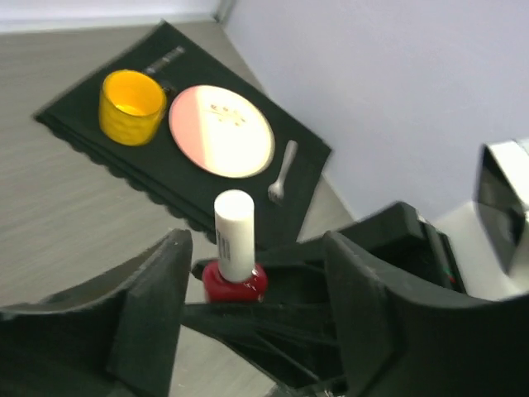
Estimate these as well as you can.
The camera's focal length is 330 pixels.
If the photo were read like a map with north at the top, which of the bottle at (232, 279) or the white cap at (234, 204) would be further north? the white cap
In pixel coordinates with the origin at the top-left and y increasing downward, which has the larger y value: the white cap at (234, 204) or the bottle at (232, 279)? the bottle
